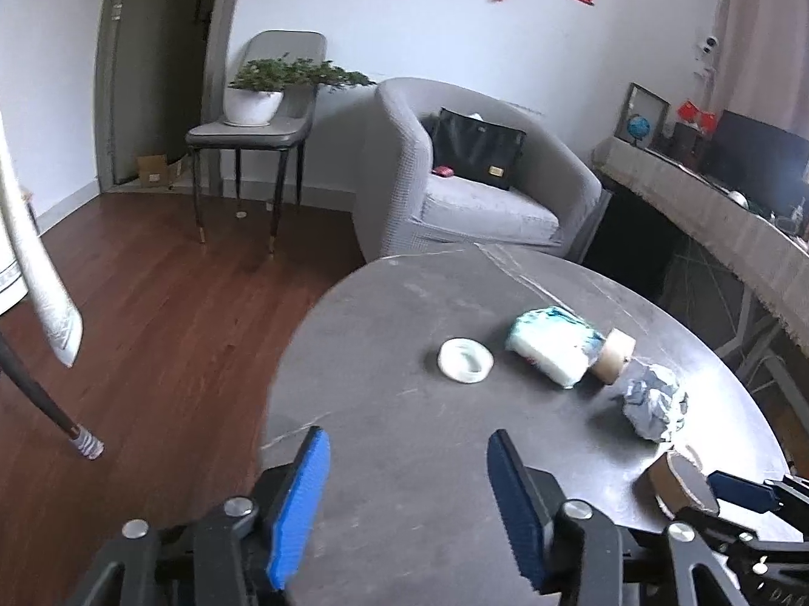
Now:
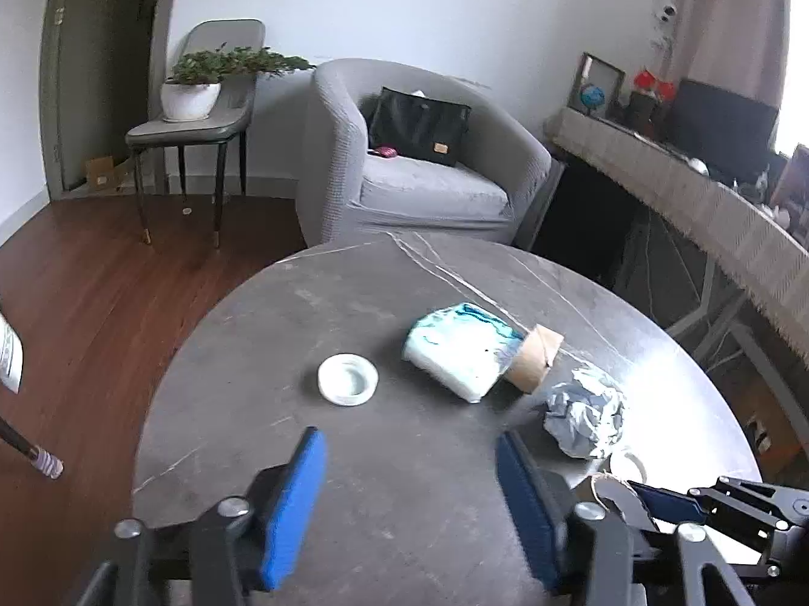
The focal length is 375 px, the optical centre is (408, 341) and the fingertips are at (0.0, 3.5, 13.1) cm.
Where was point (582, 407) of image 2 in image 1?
[657, 393]
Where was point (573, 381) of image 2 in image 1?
[647, 373]
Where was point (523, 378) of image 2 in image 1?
[607, 370]
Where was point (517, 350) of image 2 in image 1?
[601, 347]
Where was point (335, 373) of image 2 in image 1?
[453, 354]
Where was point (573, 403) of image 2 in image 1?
[650, 389]
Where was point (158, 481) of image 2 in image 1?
[289, 438]
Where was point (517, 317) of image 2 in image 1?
[592, 323]
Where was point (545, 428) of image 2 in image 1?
[624, 413]
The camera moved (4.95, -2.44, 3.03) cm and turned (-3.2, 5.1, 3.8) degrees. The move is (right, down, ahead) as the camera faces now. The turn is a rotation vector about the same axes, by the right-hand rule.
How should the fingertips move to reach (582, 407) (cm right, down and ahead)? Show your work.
Match in image 1: (657, 393)
Lens distortion: significant, but it mostly cancels in the depth
Corrected for the turn = (657, 393) rotated by (3.2, -5.1, -3.8) degrees = (612, 355)
Parallax in y = 355 - 407 = -52 px
Pixels from centre = 355 - 341 = 14 px
Depth = (focal length * move down - pixels from centre * move ahead) / parallax = (375 * (-2.44) - 14 * 3.03) / (-52) = (-915 - 42.42) / (-52) = -957.42 / (-52) = 18.4 cm
Right of the camera: about 9.4 cm
Down from the camera: about 3.6 cm
From the fingertips = (right, down, depth) - fingertips = (9.4, 3.6, 18.4) - (0.0, 3.5, 13.1) = (9.4, 0.1, 5.3) cm
Would the fingertips close on that exact spot? no
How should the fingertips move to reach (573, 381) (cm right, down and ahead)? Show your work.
Match in image 1: (647, 373)
Lens distortion: significant, but it mostly cancels in the depth
Corrected for the turn = (647, 373) rotated by (3.2, -5.1, -3.8) degrees = (603, 337)
Parallax in y = 337 - 381 = -44 px
Pixels from centre = 337 - 341 = -4 px
Depth = (focal length * move down - pixels from centre * move ahead) / parallax = (375 * (-2.44) - (-4) * 3.03) / (-44) = (-915 - (-12.12)) / (-44) = -902.88 / (-44) = 20.5 cm
Right of the camera: about 9.7 cm
Down from the camera: about 2.4 cm
From the fingertips = (right, down, depth) - fingertips = (9.7, 2.4, 20.5) - (0.0, 3.5, 13.1) = (9.7, -1.1, 7.4) cm
Would the fingertips close on that exact spot? no
